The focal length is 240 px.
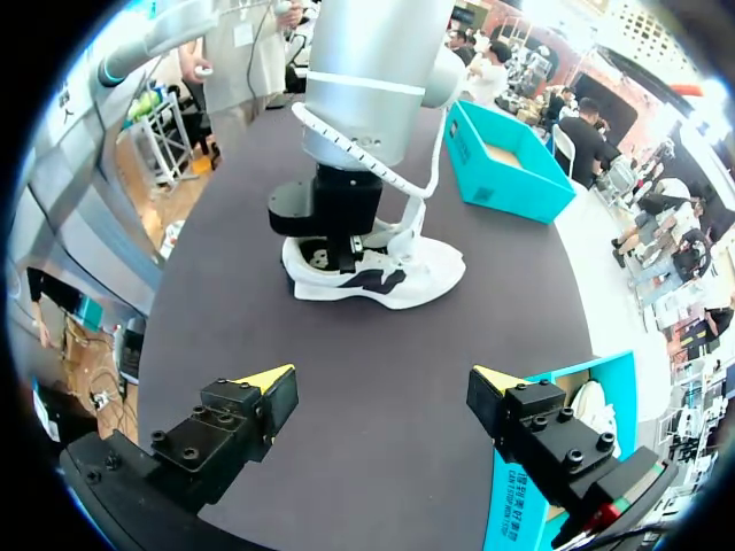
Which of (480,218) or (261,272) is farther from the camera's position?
(480,218)

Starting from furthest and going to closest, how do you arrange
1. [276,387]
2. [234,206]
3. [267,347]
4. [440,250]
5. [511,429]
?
[234,206], [440,250], [267,347], [276,387], [511,429]

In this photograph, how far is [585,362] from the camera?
0.398 meters

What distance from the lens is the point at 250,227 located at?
416mm

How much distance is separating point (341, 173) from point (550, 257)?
56.5 centimetres

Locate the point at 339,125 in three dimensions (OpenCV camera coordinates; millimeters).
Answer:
(-33, -114, 147)

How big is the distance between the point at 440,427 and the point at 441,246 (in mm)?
290

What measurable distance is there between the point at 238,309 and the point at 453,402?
14.80 inches

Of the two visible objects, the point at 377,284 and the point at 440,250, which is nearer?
the point at 377,284

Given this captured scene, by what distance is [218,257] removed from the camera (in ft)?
1.237

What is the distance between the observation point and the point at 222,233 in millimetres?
400

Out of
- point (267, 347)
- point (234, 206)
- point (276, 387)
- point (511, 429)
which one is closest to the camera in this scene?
point (511, 429)

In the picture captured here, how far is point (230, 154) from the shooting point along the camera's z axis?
50.9cm

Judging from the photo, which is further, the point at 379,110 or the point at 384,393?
the point at 384,393

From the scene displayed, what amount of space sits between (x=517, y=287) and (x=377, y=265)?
1.039ft

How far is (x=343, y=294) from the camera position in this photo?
0.373 meters

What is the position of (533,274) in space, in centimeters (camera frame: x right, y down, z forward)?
(34.0, -1.7, 47.7)

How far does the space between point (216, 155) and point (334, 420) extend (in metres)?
2.185

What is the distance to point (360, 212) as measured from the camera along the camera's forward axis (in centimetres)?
23.2

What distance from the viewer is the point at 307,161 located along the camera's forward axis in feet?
1.715

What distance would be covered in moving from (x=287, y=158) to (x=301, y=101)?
0.416 meters

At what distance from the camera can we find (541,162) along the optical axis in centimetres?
57.6

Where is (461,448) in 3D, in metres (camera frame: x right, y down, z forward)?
(0.121, 0.261, 0.302)
